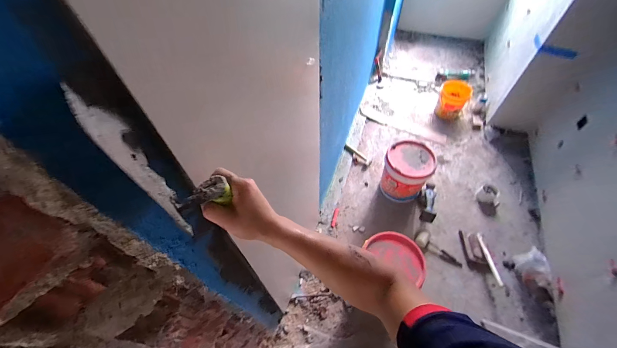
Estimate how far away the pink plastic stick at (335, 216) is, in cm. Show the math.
Opposite edges: (337, 207), (332, 227)
Actual size ≈ 14.2 cm
Size in the image = √((337 - 332)² + (227 - 207)²) = 21 px
Focal length ≈ 260 px
Distance = focal length × actual size / size in the image = 260 × 14.2 / 21 = 175.8 cm
